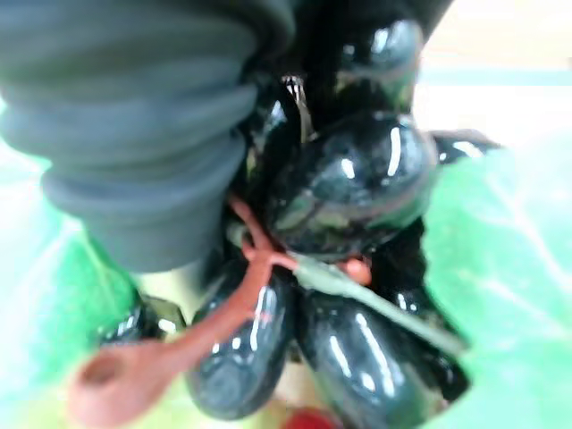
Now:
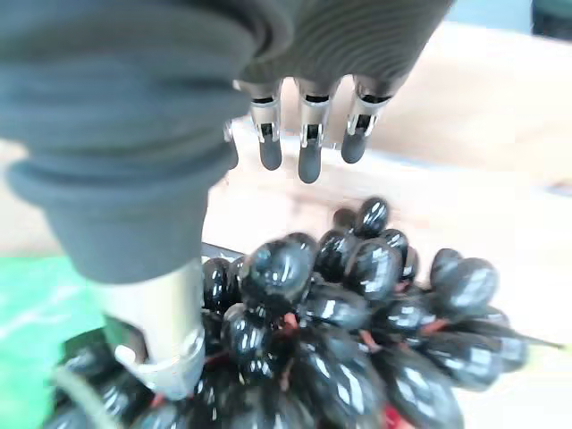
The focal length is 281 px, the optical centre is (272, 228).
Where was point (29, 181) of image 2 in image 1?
moved
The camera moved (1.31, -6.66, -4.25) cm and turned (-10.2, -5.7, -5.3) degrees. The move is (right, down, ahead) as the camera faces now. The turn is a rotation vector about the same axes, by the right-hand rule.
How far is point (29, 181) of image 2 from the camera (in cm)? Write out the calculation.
Match in image 1: it moved, so can't triangulate
Depth ≈ 4.7 cm
